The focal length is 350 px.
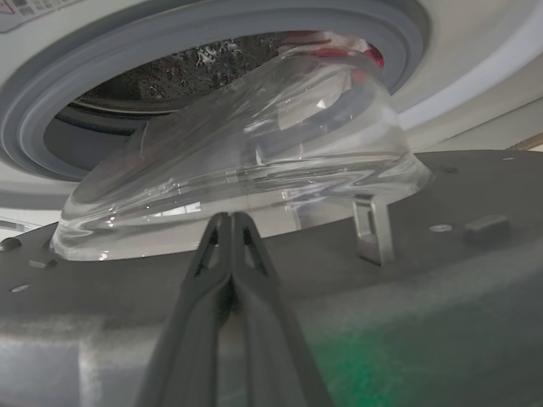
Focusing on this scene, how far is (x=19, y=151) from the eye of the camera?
0.21 metres

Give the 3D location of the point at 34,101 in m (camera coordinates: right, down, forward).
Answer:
(-0.117, -0.051, 0.162)

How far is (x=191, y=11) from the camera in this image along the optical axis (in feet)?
0.45

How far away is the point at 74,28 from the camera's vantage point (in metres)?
0.13

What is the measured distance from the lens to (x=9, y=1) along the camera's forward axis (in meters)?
0.10

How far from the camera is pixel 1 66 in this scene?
0.434 ft

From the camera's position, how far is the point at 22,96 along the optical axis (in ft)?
0.51

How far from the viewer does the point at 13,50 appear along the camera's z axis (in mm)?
126

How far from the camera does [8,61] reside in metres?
0.13

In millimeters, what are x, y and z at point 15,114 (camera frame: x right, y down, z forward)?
(-132, -47, 167)

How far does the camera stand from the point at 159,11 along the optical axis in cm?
13.6
